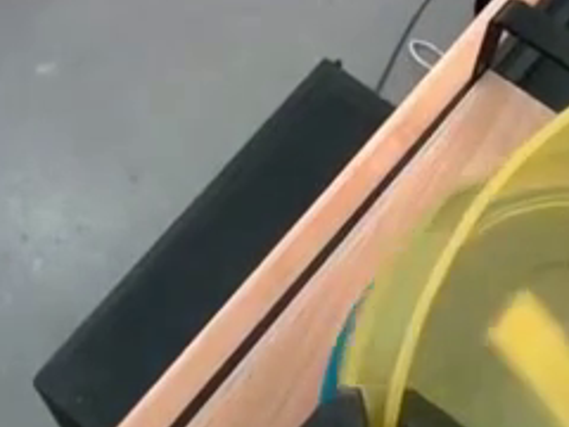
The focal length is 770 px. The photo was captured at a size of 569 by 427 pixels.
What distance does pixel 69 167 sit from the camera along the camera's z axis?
1267 millimetres

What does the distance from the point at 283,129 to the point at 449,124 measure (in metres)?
0.485

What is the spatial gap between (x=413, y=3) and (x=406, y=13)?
0.022 meters

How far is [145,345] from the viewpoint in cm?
77.3

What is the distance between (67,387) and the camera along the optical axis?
2.502 ft

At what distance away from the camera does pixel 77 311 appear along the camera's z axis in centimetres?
117.5

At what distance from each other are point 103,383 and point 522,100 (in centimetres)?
52.9

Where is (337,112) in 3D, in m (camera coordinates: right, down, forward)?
(0.060, -0.109, 0.862)

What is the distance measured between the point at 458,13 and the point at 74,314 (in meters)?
0.803

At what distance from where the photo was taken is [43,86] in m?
1.325

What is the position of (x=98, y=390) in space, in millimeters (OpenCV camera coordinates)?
(-185, 177, 758)

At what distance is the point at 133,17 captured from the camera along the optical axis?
4.476ft

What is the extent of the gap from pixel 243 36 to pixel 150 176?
0.960 ft

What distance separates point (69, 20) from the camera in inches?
53.93

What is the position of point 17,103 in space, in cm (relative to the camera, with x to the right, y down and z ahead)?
(-44.4, -18.1, 131.6)

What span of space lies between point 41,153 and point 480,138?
102.4 centimetres

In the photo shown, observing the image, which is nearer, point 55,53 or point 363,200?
point 363,200

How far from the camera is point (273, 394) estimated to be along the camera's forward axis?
13.16 inches

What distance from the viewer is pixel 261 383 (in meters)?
0.336
